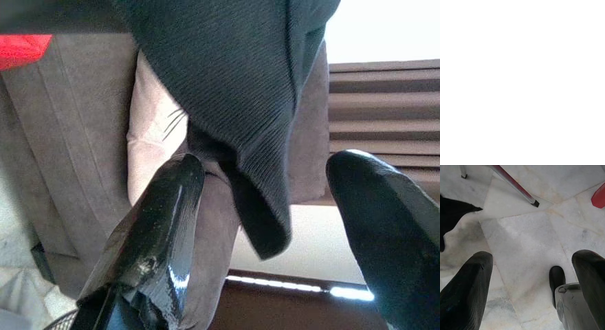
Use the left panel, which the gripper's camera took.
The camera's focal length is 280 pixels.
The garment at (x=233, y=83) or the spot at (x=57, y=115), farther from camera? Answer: spot at (x=57, y=115)
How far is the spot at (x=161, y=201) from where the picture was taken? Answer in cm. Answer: 7
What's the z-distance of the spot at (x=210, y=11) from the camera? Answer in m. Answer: 0.08
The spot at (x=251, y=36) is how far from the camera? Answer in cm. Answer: 9
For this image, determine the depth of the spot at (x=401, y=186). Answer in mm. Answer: 72
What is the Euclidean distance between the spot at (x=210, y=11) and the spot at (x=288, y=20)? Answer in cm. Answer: 3
